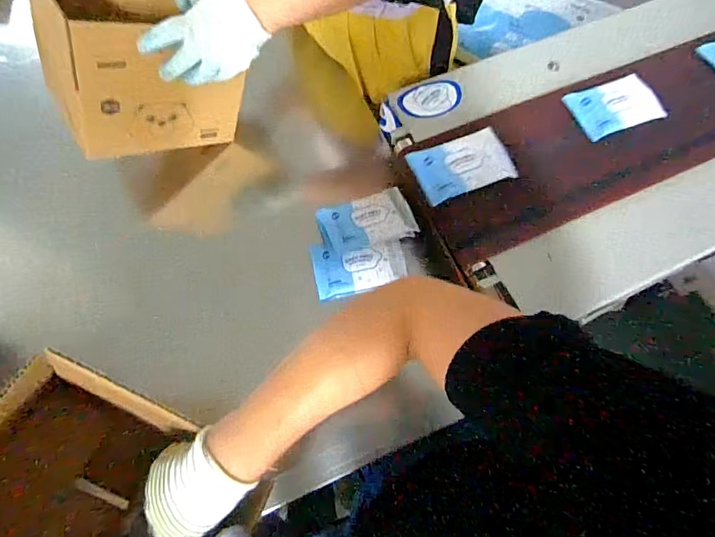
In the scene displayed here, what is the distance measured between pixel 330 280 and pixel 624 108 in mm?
536

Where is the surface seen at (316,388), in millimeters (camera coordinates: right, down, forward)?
(-33, 98, 350)

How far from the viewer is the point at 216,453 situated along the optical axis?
0.340 m

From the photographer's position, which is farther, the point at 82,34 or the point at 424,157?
the point at 424,157

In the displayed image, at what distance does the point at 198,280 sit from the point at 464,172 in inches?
27.36

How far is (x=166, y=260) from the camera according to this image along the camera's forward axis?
3.252ft

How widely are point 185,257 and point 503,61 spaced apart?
0.780 metres

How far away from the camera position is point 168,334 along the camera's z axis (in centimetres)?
101.8

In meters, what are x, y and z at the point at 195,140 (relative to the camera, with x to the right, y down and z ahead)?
(-0.262, -0.206, 0.698)

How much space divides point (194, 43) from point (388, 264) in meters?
0.386

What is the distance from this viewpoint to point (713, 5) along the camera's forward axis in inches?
36.86

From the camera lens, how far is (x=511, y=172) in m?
0.615

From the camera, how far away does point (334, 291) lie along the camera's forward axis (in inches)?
24.78

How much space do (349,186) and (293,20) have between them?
0.508 m

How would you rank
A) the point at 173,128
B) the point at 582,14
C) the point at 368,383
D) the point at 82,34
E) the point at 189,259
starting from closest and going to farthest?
the point at 368,383, the point at 82,34, the point at 173,128, the point at 189,259, the point at 582,14

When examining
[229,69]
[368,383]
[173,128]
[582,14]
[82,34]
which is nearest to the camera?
[368,383]

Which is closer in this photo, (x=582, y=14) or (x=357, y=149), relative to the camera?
(x=357, y=149)

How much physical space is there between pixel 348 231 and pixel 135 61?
351 millimetres

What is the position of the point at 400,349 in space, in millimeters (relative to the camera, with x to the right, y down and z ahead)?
(35, 65, 348)

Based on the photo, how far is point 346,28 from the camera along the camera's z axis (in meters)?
0.684

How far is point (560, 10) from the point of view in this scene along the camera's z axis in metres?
1.215

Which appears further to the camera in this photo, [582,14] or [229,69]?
[582,14]

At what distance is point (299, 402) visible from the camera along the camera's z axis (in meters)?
0.347
